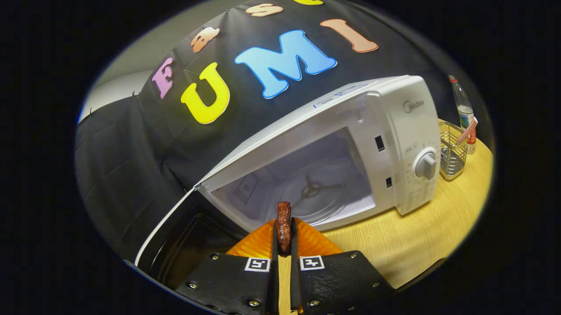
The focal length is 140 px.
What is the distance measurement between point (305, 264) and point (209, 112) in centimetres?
71.6

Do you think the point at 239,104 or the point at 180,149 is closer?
the point at 239,104

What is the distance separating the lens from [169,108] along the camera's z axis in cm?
58.2

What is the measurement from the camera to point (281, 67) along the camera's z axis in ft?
1.441

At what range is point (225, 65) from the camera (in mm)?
456

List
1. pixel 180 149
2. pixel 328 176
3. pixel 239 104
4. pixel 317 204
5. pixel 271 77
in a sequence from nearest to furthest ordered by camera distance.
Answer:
1. pixel 317 204
2. pixel 328 176
3. pixel 271 77
4. pixel 239 104
5. pixel 180 149

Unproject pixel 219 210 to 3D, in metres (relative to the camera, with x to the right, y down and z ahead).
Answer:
(-0.119, 0.099, 0.233)

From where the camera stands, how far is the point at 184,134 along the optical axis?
63.6cm

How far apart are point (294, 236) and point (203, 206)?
17.8 cm

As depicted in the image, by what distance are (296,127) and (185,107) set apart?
75.9cm

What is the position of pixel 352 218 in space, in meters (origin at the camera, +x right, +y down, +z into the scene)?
(0.115, 0.107, 0.207)

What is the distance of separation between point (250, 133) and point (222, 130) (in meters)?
0.142

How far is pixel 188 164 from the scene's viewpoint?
706mm

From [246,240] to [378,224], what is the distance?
21.3 centimetres

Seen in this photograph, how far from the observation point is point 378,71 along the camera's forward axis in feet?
1.174

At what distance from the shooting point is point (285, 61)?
425 millimetres

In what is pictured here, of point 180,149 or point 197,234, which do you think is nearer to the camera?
point 197,234

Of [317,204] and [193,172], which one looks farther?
[193,172]

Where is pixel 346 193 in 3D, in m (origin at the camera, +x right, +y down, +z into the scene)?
(0.121, 0.068, 0.257)

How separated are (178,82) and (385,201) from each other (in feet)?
3.352

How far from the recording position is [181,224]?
0.484 feet

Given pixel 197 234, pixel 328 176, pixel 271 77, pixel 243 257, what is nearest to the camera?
pixel 243 257

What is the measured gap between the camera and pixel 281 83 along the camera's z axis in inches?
18.78
